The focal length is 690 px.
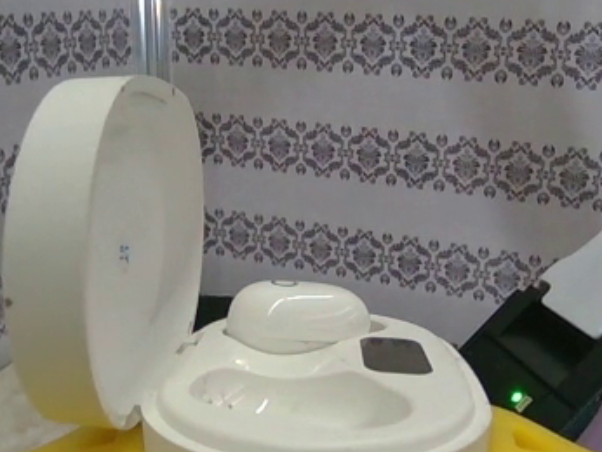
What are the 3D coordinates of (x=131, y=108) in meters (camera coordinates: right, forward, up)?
(-0.020, 0.080, 0.014)

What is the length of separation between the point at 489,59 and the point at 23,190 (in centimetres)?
74.6

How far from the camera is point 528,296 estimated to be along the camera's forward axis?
0.963ft

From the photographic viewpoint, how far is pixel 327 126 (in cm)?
84.8

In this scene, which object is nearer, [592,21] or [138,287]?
[138,287]

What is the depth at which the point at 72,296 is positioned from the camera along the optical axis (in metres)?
0.061

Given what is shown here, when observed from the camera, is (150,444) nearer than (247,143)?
Yes

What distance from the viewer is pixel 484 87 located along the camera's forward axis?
0.761 meters

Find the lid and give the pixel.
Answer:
(103, 251)

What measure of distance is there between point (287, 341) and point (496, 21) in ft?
2.357

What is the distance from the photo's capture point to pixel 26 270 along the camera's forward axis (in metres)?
0.063

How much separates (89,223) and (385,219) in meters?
0.806

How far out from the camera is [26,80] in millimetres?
732

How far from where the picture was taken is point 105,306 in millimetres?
71

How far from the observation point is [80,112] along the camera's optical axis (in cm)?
6.8

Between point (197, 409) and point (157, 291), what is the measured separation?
2.6 centimetres

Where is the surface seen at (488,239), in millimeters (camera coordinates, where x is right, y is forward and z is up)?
(222, 812, -15)

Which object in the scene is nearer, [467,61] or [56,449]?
[56,449]
